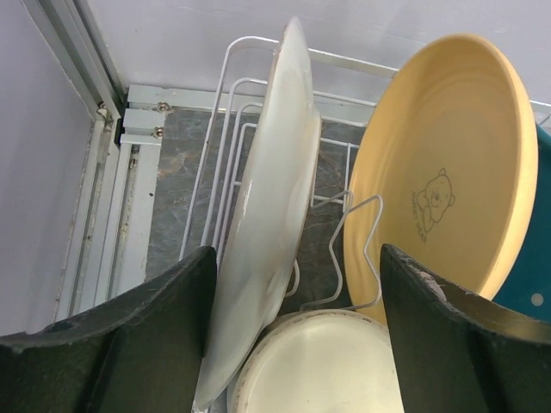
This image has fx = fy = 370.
(1) Which is the far one, the point at (70, 62) or the point at (159, 281)?
Solution: the point at (70, 62)
(2) How far into the scene is the point at (156, 248), counting from the camera?
Solution: around 0.331 m
(3) Let me know the depth of the point at (111, 145).
Solution: around 0.389 m
(4) Tell me how far into the scene the point at (192, 249) sits, measured from the camera.
Solution: around 0.330 m
